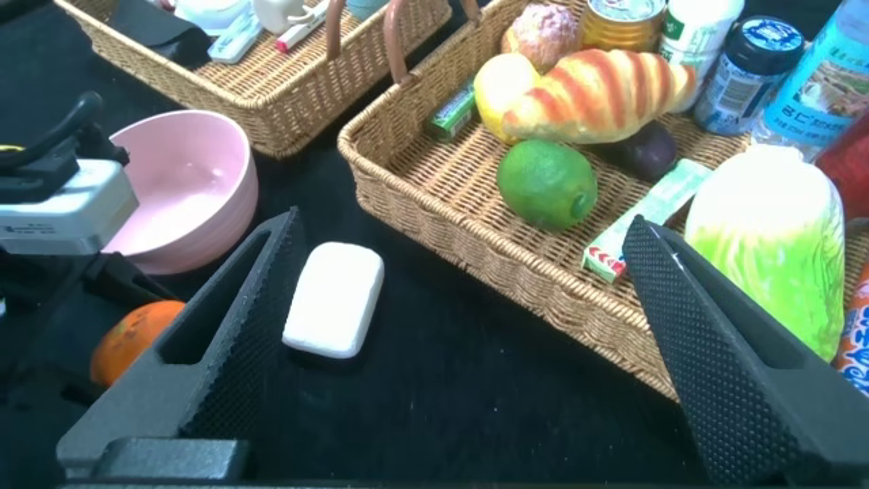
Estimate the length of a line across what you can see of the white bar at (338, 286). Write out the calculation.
Real size ≈ 8.8 cm
Endpoints: (318, 355), (351, 244)
Size in the image = sqrt((351 - 318)^2 + (355 - 244)^2) = 116 px
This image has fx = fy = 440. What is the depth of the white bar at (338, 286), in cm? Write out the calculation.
Distance from the camera = focal length * real size / size in the image = 440 * 8.8 / 116 = 33.4 cm
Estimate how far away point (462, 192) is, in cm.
39.1
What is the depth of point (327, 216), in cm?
39.3
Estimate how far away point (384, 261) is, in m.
0.36
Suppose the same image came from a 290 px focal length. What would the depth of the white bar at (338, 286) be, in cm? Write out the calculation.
Distance from the camera = focal length * real size / size in the image = 290 * 8.8 / 116 = 22.0 cm
